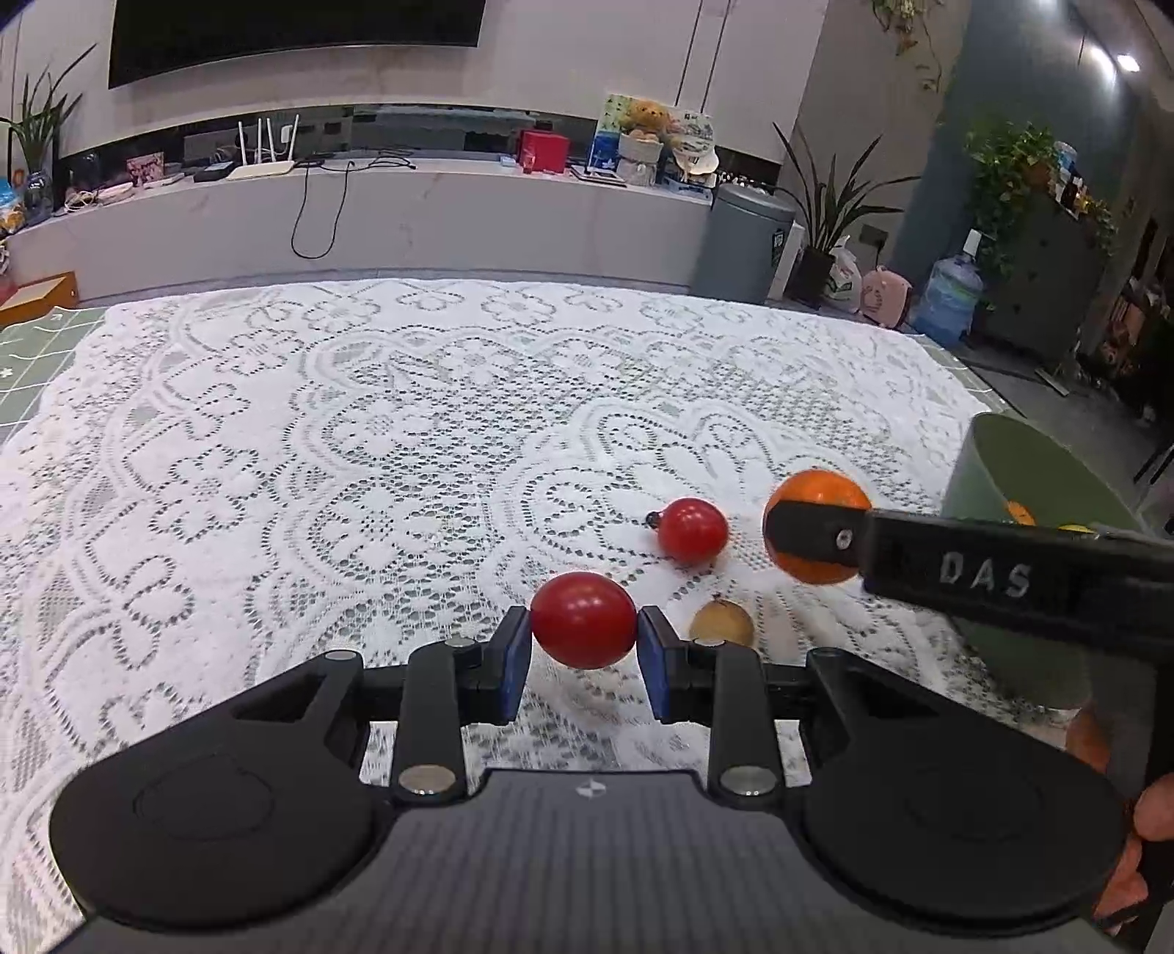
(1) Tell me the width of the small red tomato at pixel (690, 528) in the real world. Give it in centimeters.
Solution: 3 cm
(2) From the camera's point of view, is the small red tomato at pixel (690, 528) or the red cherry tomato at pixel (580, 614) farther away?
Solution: the small red tomato
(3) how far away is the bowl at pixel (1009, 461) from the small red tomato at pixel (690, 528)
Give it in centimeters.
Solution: 25 cm
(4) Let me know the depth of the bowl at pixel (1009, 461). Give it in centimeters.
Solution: 29 cm
